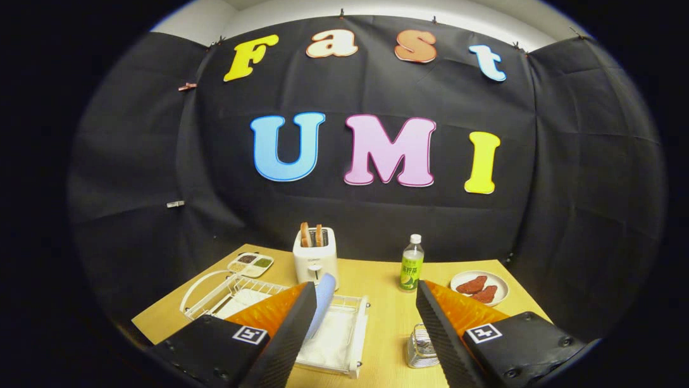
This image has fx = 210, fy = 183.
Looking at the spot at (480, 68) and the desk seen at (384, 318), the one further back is the spot at (480, 68).
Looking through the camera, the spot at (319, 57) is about 67 centimeters away.
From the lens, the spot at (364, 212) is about 77 centimeters away.
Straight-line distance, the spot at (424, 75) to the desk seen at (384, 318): 97 centimeters.
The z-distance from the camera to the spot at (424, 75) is 66 centimeters.
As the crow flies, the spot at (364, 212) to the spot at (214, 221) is 69 centimeters.
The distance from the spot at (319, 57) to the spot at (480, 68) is 72 centimeters.
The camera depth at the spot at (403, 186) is 74 centimeters.
